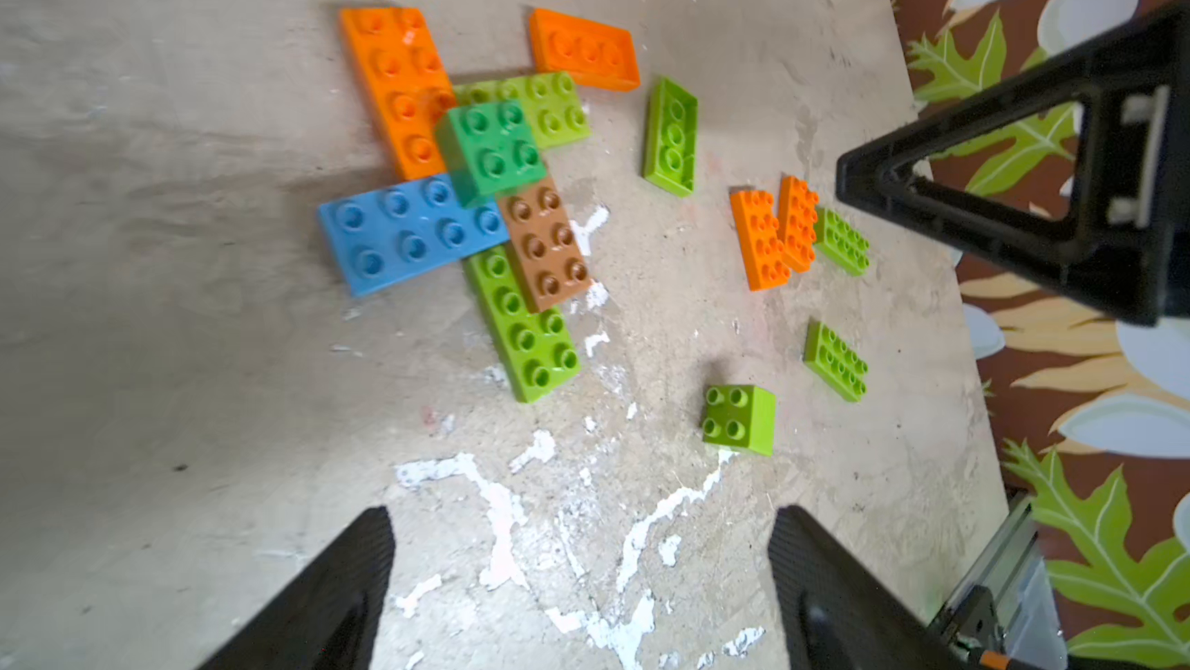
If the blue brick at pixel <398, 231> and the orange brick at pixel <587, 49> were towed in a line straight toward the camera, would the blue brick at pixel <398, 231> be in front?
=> yes
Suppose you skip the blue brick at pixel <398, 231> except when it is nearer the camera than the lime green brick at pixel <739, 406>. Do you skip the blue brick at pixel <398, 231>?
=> no
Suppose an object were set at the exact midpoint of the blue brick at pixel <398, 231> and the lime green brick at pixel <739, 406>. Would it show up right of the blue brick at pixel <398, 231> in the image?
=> yes
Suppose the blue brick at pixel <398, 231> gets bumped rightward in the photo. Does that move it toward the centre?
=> yes
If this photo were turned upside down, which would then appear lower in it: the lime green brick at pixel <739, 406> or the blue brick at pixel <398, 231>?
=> the blue brick
